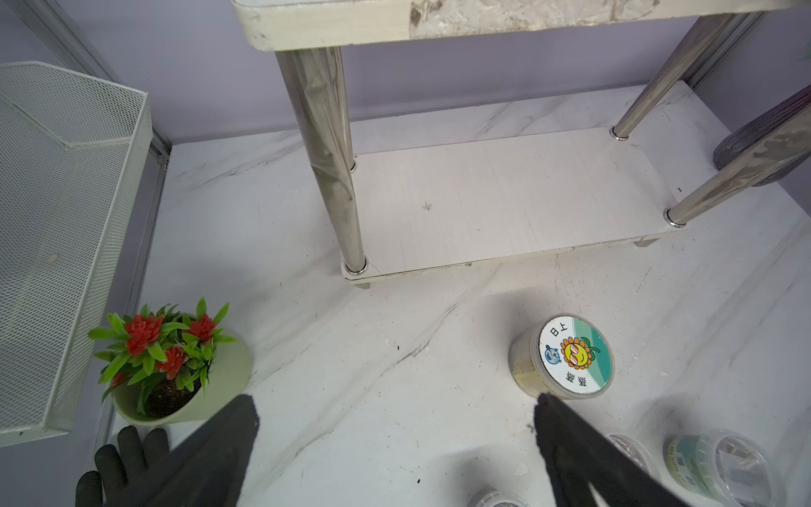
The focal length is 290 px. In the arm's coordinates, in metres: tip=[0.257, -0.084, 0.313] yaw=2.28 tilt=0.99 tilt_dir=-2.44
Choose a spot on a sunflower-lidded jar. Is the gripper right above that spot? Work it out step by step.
Sunflower-lidded jar: pixel (561, 358)
Where the gripper would land: (395, 422)
Error right in the image ≈ 0.178 m
Error up in the image ≈ 0.055 m
Image right, in the arm's axes = (cos(yaw), sin(yaw)) = (cos(2.28), sin(2.28)) = (-0.651, 0.759)
Image up, in the arm's axes = (-sin(yaw), cos(yaw)) = (-0.759, -0.651)
Move = error right * image right + error up * image up = 0.178 * (-0.651, 0.759) + 0.055 * (-0.759, -0.651) = (-0.158, 0.099) m
Target = tip + move = (0.257, -0.084) + (-0.158, 0.099) = (0.099, 0.015) m
Distance to move = sqrt((-0.158)^2 + 0.099^2) = 0.186 m
Lined up (within 0.02 m)? 0.186 >= 0.02, so no
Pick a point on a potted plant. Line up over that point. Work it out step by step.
Potted plant: pixel (178, 368)
Where the gripper would land: (395, 422)
Error right in the image ≈ -0.204 m
Error up in the image ≈ 0.040 m
Image right, in the arm's axes = (cos(yaw), sin(yaw)) = (cos(2.28), sin(2.28)) = (-0.651, 0.759)
Image up, in the arm's axes = (-sin(yaw), cos(yaw)) = (-0.759, -0.651)
Move = error right * image right + error up * image up = -0.204 * (-0.651, 0.759) + 0.040 * (-0.759, -0.651) = (0.102, -0.181) m
Target = tip + move = (0.257, -0.084) + (0.102, -0.181) = (0.359, -0.265) m
Distance to move = sqrt(0.102^2 + (-0.181)^2) = 0.208 m
Already lined up (within 0.02 m)? 0.208 >= 0.02, so no
